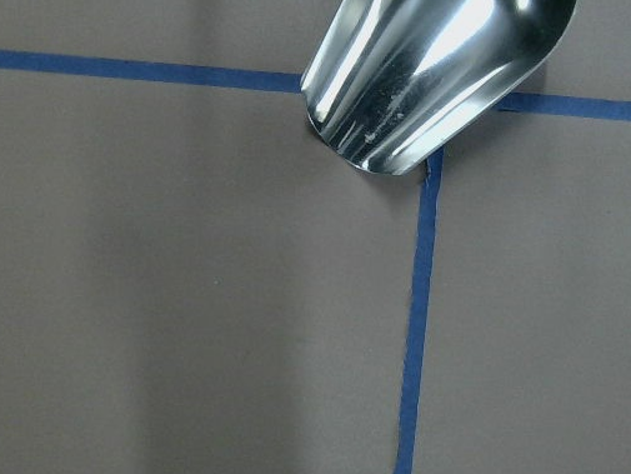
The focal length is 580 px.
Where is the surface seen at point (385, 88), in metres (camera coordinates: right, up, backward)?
(0.035, 0.075, -0.290)

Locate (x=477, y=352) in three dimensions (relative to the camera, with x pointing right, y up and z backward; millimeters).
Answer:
(90, -64, -315)

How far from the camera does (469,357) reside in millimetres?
316

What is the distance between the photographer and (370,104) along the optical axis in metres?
0.294

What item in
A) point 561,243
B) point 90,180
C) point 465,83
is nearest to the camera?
point 465,83

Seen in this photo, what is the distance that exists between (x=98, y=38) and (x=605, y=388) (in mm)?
337

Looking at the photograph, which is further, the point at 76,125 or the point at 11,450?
the point at 11,450

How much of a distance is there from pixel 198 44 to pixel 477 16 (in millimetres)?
147

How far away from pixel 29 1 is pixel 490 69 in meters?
0.249

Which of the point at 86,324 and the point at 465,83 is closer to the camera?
the point at 465,83

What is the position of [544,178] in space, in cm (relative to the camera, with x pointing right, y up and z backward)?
(12.3, 3.1, -30.4)

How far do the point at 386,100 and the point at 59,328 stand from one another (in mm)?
222

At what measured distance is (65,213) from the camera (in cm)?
32.9

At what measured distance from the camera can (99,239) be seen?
32.9cm

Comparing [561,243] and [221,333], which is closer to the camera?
[561,243]

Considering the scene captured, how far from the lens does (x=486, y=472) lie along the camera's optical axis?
0.321 m

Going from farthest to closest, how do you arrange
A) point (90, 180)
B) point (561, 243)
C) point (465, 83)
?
point (90, 180), point (561, 243), point (465, 83)

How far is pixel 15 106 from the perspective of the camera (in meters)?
0.326

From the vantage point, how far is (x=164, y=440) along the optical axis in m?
0.336

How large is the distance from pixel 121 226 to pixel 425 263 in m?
0.169

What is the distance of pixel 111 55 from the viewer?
1.046ft

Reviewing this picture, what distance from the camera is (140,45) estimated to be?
0.317 metres

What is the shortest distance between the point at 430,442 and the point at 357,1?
23.9cm
